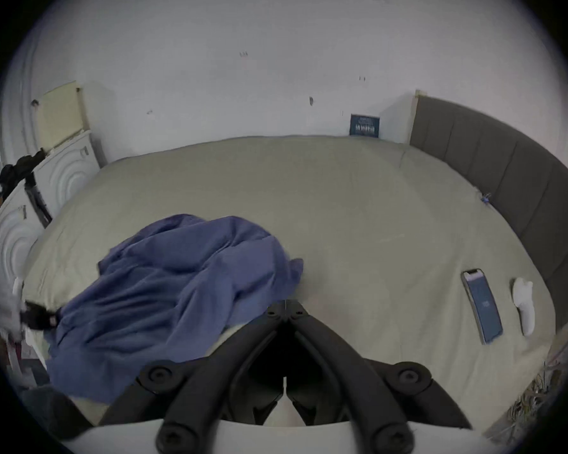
75 cm: is point (246, 169) farther than that from the camera?
Answer: No
Which sits in front relative to the camera, point (438, 174) or point (367, 261)?
Answer: Point (367, 261)
Work out how far point (335, 261) is from the camera's viewpoint. A rough figure will do.
Answer: 27 cm
How far is point (336, 209) from me, looking through this camera? A rough figure will do.
Answer: 36 cm
What's the distance to point (301, 73) from the camera position? A rough figure will do.
Answer: 69 cm
Estimate how far from the lens point (214, 239) is. A rough figure will do.
Answer: 24 cm
